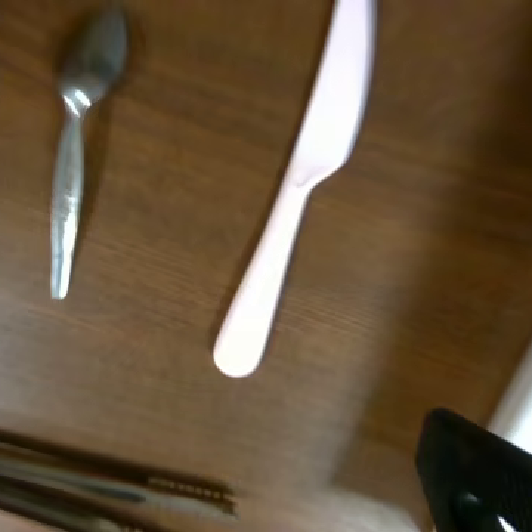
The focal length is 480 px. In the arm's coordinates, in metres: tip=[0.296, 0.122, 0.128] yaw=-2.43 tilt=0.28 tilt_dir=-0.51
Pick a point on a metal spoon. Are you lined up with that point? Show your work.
Metal spoon: pixel (93, 67)
Going straight down, the gripper lands at: (221, 283)
Error right in the image ≈ -0.057 m
Error up in the image ≈ 0.096 m
Image right, in the arm's axes = (cos(yaw), sin(yaw)) = (cos(-2.43), sin(-2.43)) = (-0.757, -0.653)
Image up, in the arm's axes = (-sin(yaw), cos(yaw)) = (0.653, -0.757)
Move = error right · image right + error up · image up = -0.057 · (-0.757, -0.653) + 0.096 · (0.653, -0.757) = (0.106, -0.035) m
New position = tip + move = (0.296, 0.122) + (0.106, -0.035) = (0.402, 0.087) m
Length of the move = √(0.106² + (-0.035)²) = 0.112 m
Lined up (within 0.02 m)? 0.112 ≥ 0.02, so no
